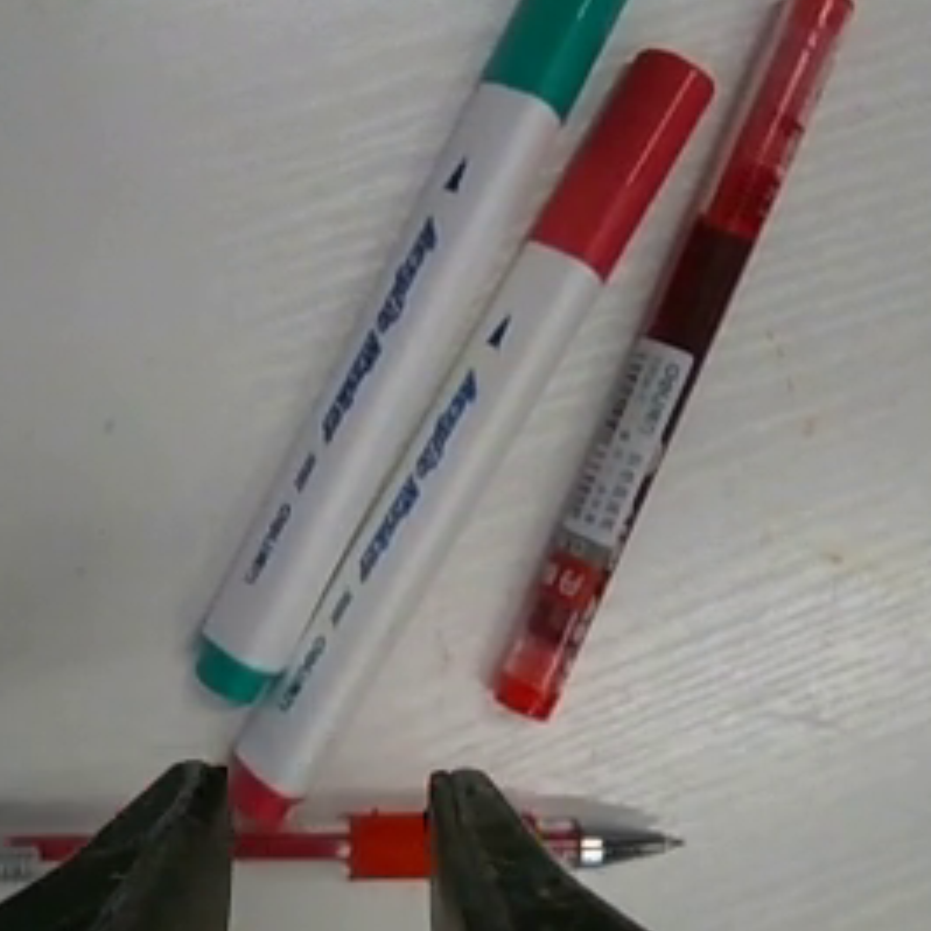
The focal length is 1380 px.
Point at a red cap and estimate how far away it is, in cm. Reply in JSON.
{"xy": [635, 141], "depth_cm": 18.6}
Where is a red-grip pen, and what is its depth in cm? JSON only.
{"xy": [659, 376], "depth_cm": 19.3}
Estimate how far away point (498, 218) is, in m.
0.187
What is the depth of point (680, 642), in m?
0.214
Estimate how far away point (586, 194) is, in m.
0.187
